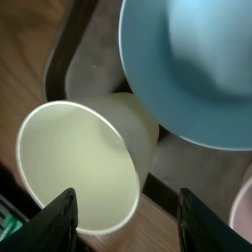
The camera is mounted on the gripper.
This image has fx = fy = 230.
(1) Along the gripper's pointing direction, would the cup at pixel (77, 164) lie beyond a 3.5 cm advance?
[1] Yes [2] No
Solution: 1
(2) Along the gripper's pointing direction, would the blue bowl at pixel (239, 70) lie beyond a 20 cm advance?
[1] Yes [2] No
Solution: 2
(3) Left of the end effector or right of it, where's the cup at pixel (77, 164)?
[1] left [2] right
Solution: 1
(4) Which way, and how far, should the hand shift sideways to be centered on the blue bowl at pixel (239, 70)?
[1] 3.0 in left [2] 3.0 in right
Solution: 2
